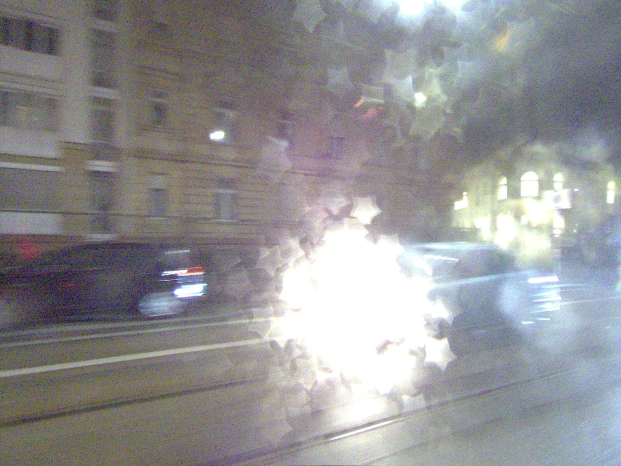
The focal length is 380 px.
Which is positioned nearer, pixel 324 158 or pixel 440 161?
pixel 324 158

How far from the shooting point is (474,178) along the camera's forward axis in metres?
39.9

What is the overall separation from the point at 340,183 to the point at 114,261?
15987mm

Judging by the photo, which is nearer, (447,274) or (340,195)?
(447,274)

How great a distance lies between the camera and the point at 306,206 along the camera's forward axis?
68.4 feet

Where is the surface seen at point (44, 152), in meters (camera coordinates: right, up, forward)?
(-10.52, 3.07, 15.84)

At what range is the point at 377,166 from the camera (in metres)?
23.0

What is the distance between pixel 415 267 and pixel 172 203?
14886 mm

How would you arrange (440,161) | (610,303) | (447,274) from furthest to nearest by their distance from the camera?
1. (440,161)
2. (610,303)
3. (447,274)

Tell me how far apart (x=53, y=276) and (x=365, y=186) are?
17824mm

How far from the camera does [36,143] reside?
623 inches

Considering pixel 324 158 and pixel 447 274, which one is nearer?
pixel 447 274

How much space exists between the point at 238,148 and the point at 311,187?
439 cm

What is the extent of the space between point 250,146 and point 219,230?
4.36 meters

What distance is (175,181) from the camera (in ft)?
59.1

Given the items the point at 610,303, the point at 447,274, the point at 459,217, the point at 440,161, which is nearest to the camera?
the point at 447,274

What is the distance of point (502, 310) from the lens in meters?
5.54

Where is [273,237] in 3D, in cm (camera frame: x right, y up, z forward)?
(-191, -24, 1993)

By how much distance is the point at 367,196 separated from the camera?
2260cm

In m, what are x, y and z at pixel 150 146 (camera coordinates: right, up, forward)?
(-7.07, 3.69, 17.43)

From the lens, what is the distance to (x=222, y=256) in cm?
1547

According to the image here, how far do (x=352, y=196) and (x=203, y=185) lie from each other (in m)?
8.41

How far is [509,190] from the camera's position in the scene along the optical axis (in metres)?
13.8
